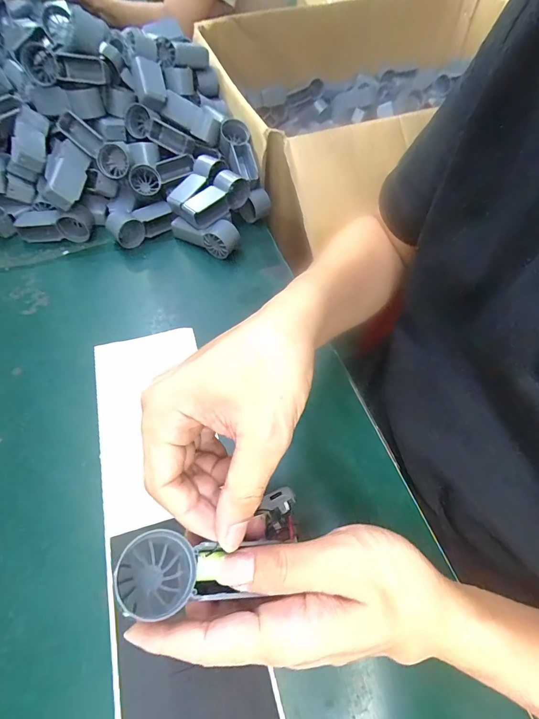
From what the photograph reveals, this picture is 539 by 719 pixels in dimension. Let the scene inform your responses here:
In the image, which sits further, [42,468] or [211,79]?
[211,79]

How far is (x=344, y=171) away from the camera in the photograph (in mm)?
472

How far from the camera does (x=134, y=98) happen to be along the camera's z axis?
19.67 inches

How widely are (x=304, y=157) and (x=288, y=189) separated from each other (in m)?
0.08

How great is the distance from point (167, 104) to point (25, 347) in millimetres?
382

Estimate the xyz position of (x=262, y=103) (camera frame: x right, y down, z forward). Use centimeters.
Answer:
(-1.6, -58.8, 83.2)

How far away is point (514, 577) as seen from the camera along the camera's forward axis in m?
0.27

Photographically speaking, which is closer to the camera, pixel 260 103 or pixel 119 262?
pixel 119 262

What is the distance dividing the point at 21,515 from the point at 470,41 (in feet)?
3.99

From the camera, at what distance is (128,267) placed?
468mm

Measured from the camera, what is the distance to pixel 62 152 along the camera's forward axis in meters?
0.46

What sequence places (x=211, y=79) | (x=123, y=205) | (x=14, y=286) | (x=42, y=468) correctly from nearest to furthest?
(x=42, y=468) → (x=14, y=286) → (x=123, y=205) → (x=211, y=79)

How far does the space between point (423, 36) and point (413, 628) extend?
113.2cm

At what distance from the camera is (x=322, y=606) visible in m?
0.18

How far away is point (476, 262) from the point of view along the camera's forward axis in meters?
0.26

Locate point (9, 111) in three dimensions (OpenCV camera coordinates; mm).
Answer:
(-347, -331, 484)

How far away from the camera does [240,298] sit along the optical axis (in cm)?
44.9

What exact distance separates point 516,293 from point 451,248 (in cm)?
6.5

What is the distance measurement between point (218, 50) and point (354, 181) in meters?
0.50

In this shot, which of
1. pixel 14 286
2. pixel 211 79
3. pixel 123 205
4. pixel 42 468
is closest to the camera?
pixel 42 468

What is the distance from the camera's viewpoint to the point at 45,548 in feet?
0.97

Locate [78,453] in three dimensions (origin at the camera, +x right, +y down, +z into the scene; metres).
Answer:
(-0.178, 0.087, 0.337)

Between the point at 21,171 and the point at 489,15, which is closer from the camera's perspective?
the point at 21,171
